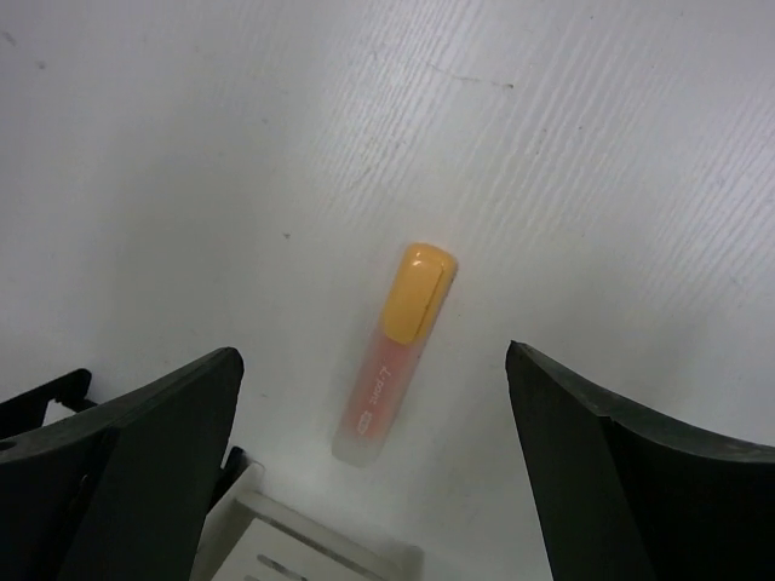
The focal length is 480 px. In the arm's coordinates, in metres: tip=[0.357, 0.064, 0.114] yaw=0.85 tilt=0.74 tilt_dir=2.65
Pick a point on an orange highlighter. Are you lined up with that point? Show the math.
Orange highlighter: at (426, 271)
Going straight down, the gripper lands at: (410, 311)
Gap right in the image ≈ 0.008 m
Gap up in the image ≈ 0.019 m
Image right, in the arm's axes = (cos(yaw), sin(yaw)) = (cos(0.85), sin(0.85)) = (0.660, 0.751)
Image up, in the arm's axes = (-sin(yaw), cos(yaw)) = (-0.751, 0.660)
Move = gap right × image right + gap up × image up = 0.008 × (0.660, 0.751) + 0.019 × (-0.751, 0.660) = (-0.009, 0.019) m
Goal = tip + move = (0.357, 0.064) + (-0.009, 0.019) = (0.348, 0.083) m
Distance to move = √((-0.009)² + 0.019²) = 0.021 m
Lined up (within 0.02 m)? 0.021 ≥ 0.02, so no
